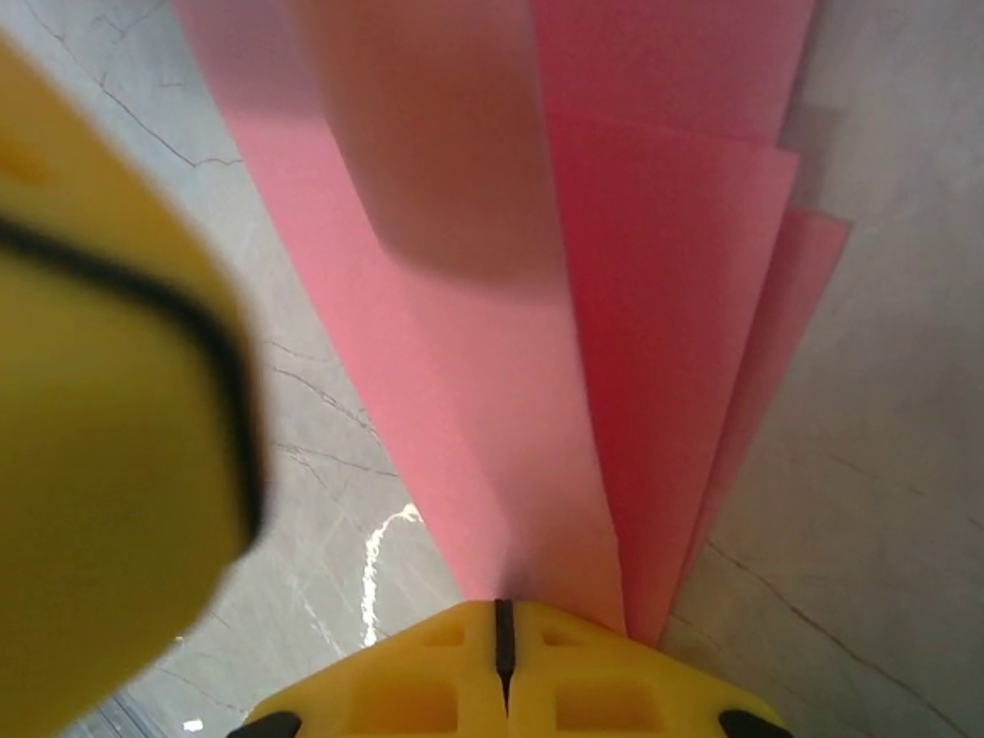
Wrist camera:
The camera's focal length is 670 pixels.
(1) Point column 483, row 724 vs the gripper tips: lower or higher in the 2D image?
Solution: lower
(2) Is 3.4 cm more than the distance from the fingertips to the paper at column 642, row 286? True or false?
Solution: false
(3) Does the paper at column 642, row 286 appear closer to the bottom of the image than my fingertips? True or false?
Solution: false
